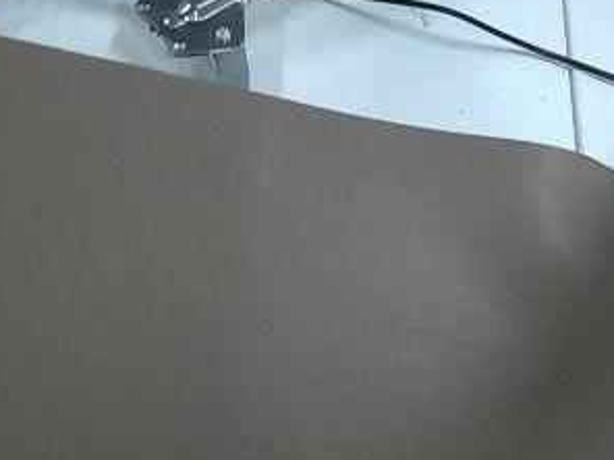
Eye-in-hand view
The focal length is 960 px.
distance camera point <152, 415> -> About 23.7 centimetres from the camera.
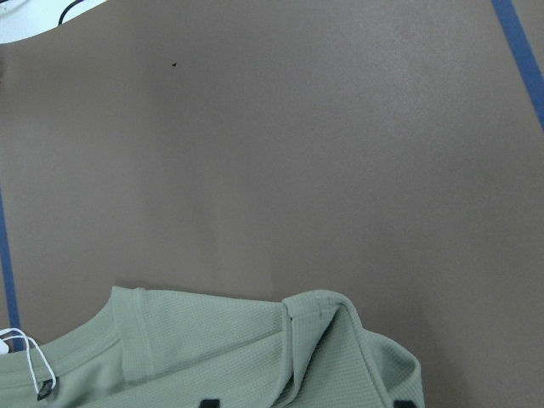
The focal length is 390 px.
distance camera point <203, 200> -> About 27.8 centimetres from the camera.
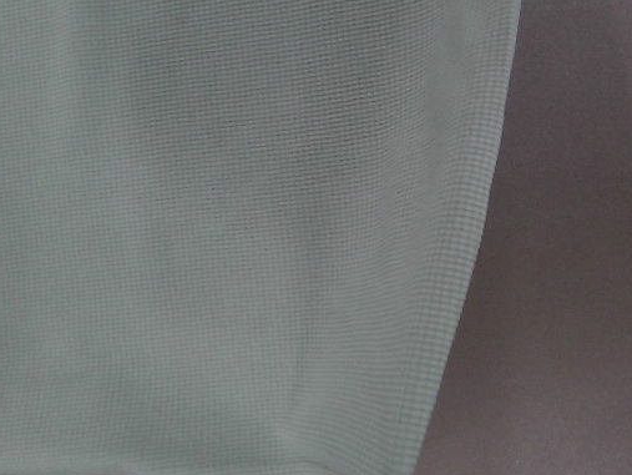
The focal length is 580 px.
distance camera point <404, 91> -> About 22.3 centimetres from the camera.
